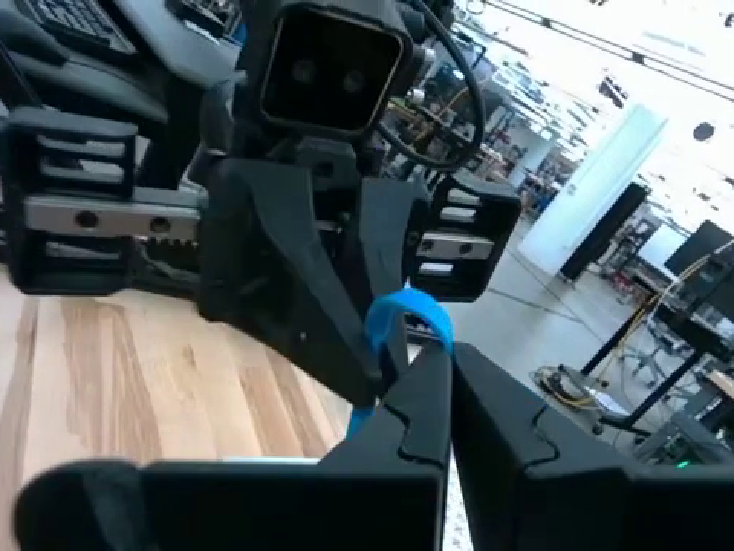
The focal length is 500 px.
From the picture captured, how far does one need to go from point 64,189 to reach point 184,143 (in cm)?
80.8

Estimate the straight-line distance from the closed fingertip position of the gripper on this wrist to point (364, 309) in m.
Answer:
0.042

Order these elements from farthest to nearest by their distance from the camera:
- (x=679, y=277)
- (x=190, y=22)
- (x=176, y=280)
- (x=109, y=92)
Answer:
(x=679, y=277) > (x=190, y=22) > (x=109, y=92) > (x=176, y=280)

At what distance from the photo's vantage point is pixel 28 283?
0.162m

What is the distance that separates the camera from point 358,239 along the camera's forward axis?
157 mm

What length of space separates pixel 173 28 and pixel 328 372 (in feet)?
3.739

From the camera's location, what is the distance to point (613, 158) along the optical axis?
5166 mm

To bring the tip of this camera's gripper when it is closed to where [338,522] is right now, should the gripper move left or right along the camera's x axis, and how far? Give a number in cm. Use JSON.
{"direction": "left", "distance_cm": 2.0}

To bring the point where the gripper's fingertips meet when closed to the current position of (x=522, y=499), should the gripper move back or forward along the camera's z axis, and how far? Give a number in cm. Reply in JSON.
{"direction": "back", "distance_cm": 5.0}

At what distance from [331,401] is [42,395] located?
27.6 cm

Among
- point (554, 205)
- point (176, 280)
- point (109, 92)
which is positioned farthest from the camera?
point (554, 205)

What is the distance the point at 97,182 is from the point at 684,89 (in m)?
5.431

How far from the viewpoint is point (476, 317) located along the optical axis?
3.755m

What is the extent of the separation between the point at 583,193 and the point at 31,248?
5.846 m

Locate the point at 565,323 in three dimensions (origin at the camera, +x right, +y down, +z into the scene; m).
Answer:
(1.999, 0.484, 4.886)

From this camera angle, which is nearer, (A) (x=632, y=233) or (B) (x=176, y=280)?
(B) (x=176, y=280)

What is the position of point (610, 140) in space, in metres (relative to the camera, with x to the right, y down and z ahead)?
(2.610, -1.448, 5.143)

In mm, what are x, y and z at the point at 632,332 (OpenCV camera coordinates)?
(1880, 405, 3392)

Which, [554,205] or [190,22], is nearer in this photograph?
[190,22]

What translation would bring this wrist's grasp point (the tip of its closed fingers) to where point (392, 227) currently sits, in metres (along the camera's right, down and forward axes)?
(-0.009, -0.035, 0.059)

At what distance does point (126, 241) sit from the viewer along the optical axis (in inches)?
6.94

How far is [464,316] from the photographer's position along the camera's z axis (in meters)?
3.656

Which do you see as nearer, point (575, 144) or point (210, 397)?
point (210, 397)

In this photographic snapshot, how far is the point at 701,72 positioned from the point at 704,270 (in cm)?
235.2

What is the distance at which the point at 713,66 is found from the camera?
4.097 meters

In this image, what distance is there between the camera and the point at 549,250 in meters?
5.624

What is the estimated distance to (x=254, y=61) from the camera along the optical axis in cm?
18.4
